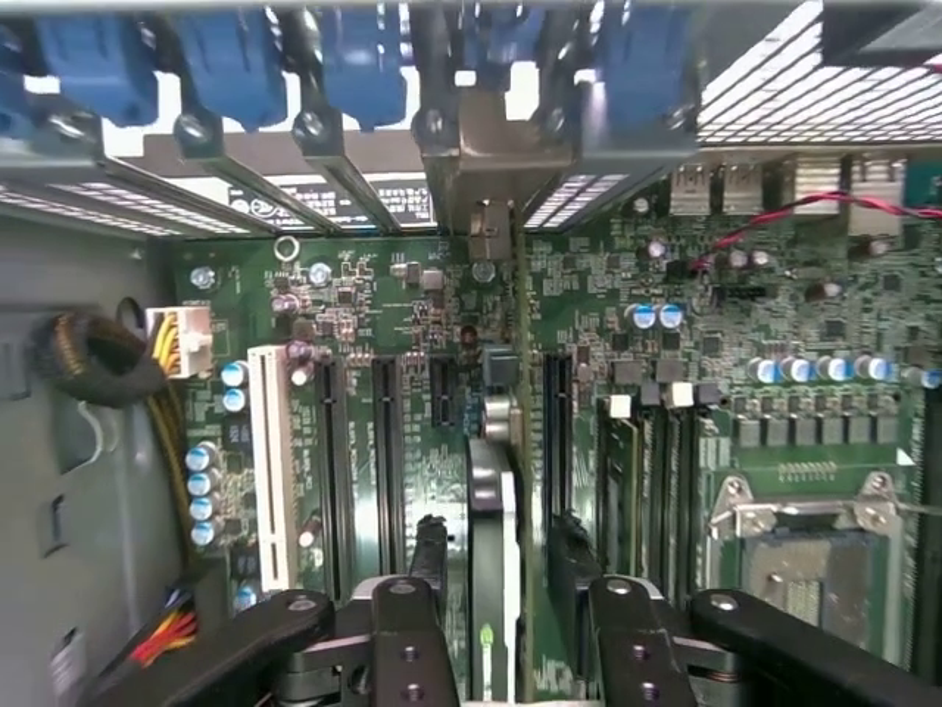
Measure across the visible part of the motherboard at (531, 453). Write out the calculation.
Actual size: about 26.2 cm
Edge pixels: (218, 476), (921, 425)
Size in the image = sqrt((921 - 218)^2 + (476 - 425)^2) = 705 px
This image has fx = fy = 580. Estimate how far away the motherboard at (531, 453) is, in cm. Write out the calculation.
Distance = focal length * actual size / size in the image = 580 * 26.2 / 705 = 21.6 cm
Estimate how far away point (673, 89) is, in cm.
8.9
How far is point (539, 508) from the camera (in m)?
0.213
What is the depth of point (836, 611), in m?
0.221
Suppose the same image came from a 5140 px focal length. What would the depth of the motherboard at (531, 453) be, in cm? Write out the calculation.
Distance = focal length * actual size / size in the image = 5140 * 26.2 / 705 = 191.0 cm
